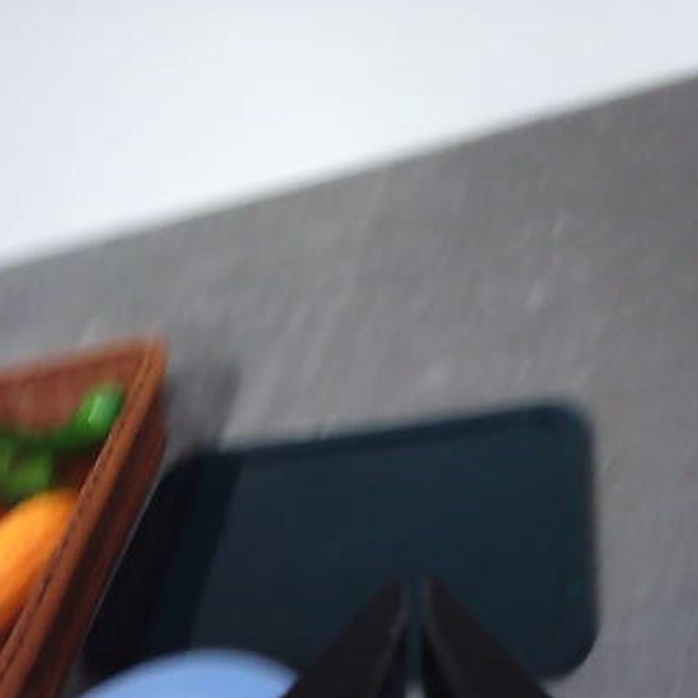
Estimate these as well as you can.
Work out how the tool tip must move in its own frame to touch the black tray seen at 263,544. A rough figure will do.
8 centimetres left, then 15 centimetres down, then 27 centimetres forward
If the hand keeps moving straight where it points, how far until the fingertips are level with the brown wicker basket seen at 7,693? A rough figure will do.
17 centimetres
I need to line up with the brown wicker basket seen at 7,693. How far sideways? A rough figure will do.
18 centimetres left
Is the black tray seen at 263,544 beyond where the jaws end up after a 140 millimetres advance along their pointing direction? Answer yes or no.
Yes
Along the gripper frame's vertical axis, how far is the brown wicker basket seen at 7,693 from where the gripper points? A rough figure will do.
17 centimetres down
